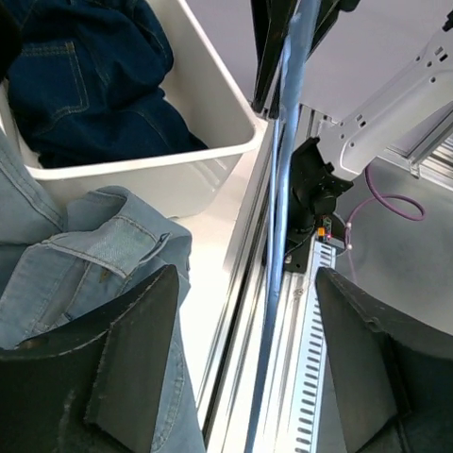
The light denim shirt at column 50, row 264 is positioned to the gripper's left.
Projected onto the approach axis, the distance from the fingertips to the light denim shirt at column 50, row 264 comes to 0.115m.
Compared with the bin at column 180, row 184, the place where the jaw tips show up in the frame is lower.
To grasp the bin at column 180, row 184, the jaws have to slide left.
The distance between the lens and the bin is 0.430m.
